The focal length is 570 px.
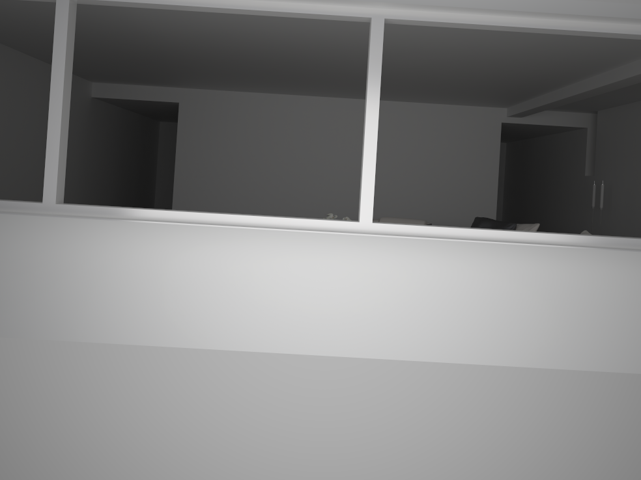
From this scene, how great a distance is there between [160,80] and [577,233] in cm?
708

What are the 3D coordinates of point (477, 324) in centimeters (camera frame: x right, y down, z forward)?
(106, 56, 394)

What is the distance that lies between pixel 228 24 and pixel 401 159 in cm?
479

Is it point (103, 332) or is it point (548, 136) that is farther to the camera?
point (548, 136)

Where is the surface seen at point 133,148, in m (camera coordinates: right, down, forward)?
(-3.73, -1.82, 11.34)

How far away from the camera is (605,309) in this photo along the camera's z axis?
3.94 m

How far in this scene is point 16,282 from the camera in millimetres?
3899

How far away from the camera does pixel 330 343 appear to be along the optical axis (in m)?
3.96

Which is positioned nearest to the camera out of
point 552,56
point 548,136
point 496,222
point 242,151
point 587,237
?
point 587,237

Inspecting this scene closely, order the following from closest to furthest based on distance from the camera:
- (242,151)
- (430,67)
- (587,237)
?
(587,237)
(430,67)
(242,151)

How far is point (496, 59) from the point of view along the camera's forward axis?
18.5ft

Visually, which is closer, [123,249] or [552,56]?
[123,249]

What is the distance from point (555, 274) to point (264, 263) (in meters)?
1.96

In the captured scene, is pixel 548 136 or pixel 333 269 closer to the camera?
pixel 333 269

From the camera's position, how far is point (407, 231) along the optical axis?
3557 millimetres

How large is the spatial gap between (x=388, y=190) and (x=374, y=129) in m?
5.76

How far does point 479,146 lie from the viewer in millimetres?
9132

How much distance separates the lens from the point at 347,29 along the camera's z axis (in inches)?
190

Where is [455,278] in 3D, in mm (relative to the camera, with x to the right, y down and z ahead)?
(909, 258, 3910)

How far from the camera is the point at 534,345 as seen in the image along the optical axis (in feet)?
13.0

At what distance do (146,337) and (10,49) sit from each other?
4.60 meters

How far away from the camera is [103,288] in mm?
3904

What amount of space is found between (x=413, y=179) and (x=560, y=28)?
18.9 ft
